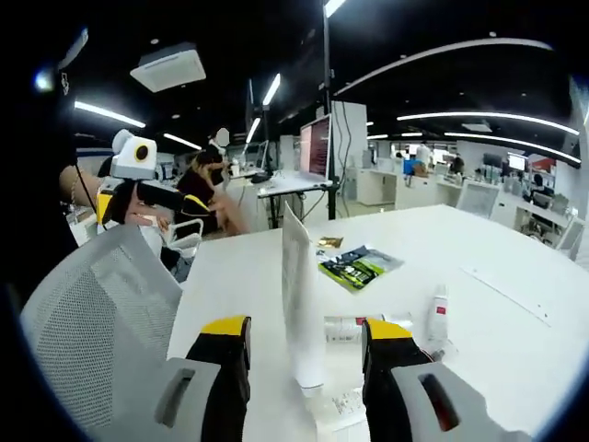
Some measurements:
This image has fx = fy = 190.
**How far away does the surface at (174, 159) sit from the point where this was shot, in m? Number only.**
4.625

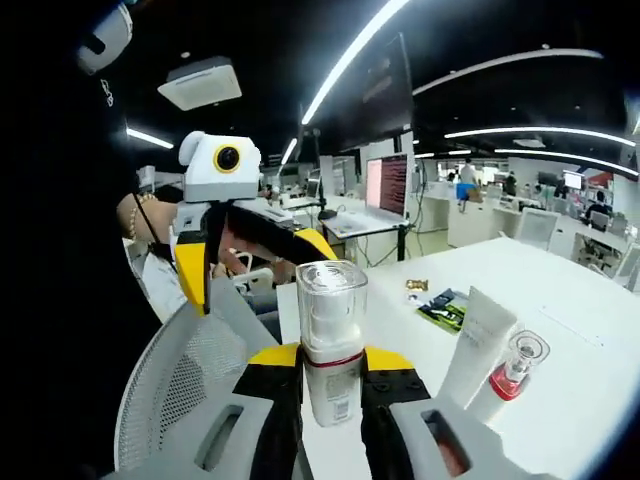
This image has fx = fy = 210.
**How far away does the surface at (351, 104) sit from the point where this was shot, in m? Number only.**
0.796

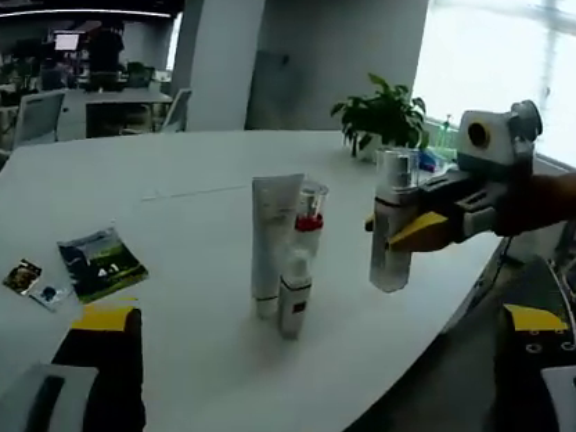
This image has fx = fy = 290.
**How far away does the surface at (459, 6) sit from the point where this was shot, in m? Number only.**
1.750

